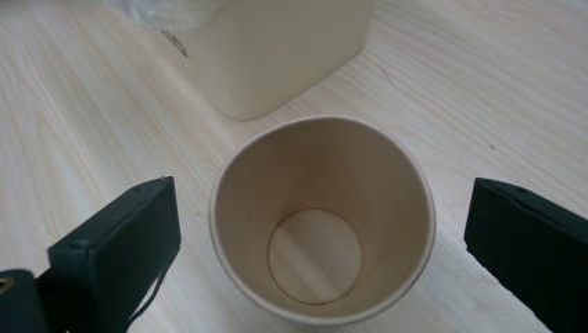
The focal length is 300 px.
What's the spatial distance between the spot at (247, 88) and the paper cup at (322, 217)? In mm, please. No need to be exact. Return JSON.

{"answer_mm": 92}

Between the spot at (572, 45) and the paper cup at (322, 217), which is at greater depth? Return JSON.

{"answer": "spot at (572, 45)"}

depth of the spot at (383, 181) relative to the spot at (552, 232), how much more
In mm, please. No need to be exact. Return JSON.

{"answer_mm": 60}

